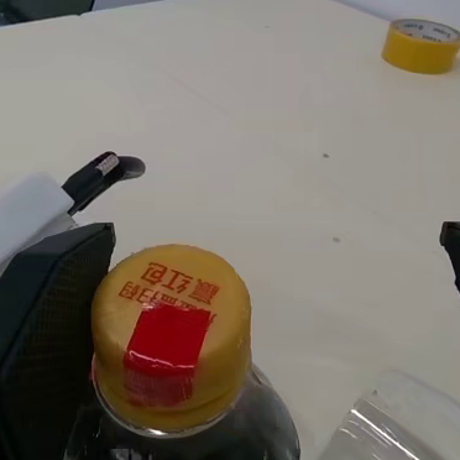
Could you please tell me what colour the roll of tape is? The roll of tape is yellow.
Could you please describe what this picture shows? A close view of a capped bottle beside a dark gripper part on a pale tabletop, with a clear plastic object at the bottom right and a roll of tape near the top right.
What is the depth value of the bottle at (173, 401)? 3.1 inches.
How wide does the yellow cap at (171, 323) measure? 1.0 inches.
